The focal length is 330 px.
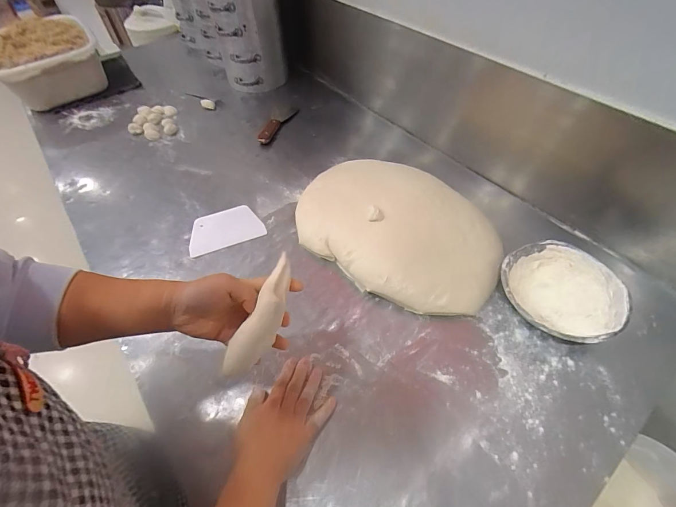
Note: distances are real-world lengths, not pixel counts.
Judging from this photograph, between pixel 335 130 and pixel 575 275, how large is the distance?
0.659 meters

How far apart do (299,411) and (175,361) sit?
0.217m

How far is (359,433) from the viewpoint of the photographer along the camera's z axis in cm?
45.4

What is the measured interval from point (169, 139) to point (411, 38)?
66.0cm

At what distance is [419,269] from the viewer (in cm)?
55.0

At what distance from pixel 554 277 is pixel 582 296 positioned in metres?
0.052

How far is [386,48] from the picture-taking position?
2.799 feet

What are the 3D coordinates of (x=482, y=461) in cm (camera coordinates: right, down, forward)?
(18.6, 26.9, 42.7)

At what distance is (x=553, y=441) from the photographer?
438mm

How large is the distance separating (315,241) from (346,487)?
38.1 centimetres

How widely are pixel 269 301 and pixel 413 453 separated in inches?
11.04

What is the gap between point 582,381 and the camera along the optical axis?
48.3 centimetres

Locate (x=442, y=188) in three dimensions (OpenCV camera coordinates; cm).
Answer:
(22.3, -14.0, 70.8)

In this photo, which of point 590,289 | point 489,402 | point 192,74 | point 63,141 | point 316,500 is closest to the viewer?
point 316,500

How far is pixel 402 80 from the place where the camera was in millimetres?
930

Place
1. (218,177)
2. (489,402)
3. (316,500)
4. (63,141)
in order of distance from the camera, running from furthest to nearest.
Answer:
(63,141) → (218,177) → (489,402) → (316,500)

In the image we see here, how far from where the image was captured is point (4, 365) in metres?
0.220

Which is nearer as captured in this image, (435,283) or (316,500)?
(316,500)

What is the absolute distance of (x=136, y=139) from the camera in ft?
2.927

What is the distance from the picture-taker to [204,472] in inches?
16.77

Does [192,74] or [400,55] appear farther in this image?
[192,74]

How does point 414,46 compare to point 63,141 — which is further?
point 63,141

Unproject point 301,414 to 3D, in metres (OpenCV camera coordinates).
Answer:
(-0.050, 0.219, 0.451)
